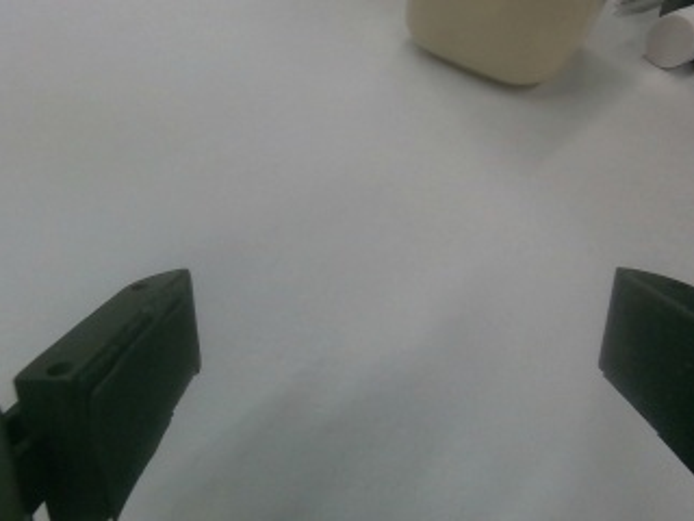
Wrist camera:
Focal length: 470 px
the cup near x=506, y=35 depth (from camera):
20 centimeters.
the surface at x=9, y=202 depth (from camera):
17 centimeters.
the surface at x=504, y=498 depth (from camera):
12 centimeters.
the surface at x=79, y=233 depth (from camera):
17 centimeters.
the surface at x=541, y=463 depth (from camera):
13 centimeters.
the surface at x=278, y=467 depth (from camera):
12 centimeters.
